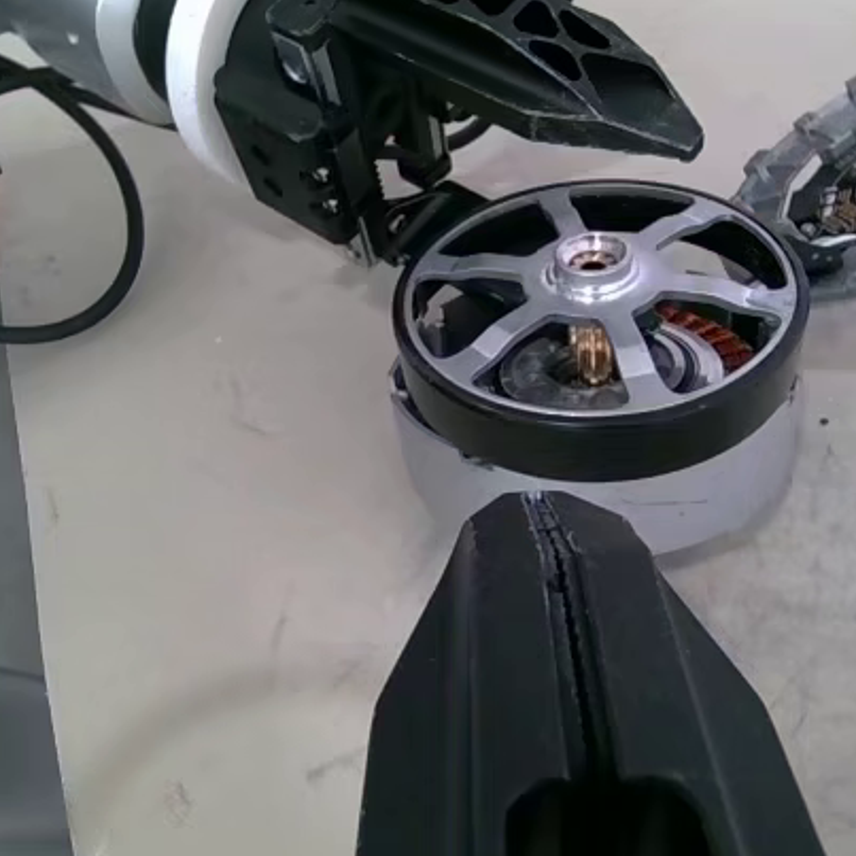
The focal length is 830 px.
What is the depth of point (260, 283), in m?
0.275
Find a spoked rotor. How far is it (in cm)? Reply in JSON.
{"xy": [595, 328], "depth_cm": 16.7}
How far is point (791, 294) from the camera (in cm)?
16.7
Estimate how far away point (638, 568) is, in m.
0.076
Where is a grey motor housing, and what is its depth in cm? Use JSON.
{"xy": [638, 502], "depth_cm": 16.7}
